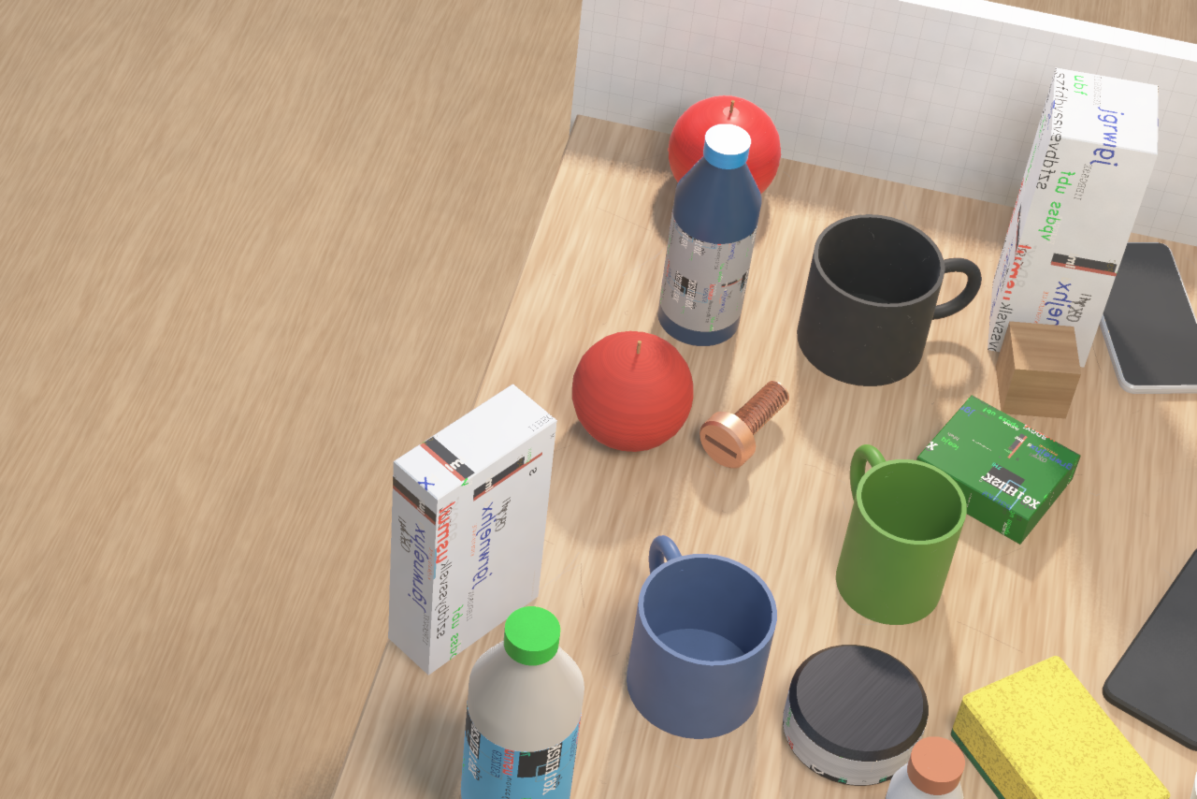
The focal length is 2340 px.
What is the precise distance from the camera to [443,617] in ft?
4.604

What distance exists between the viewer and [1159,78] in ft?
5.578

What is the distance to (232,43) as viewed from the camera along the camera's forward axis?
289.4cm

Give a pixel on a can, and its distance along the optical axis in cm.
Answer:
[854, 714], 140.0 cm

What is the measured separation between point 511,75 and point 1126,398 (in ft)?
4.589

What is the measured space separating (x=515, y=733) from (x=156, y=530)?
1.174 meters

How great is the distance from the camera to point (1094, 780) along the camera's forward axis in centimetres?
137.6

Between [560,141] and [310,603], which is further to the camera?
[560,141]

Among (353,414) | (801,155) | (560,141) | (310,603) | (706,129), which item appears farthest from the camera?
(560,141)

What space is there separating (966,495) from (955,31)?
370mm

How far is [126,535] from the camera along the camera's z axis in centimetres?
236.3

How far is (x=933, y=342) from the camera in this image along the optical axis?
65.63 inches

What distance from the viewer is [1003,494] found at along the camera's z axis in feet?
5.052

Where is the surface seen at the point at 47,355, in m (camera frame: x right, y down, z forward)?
(-0.594, -0.048, 2.519)

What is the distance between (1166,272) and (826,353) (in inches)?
11.28

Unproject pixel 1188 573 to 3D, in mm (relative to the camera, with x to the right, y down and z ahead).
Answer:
(386, 114, 1532)

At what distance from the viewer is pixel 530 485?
1384 millimetres

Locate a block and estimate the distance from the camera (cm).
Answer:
(1037, 370), 159.3 cm

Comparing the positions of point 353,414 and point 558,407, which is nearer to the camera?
point 558,407
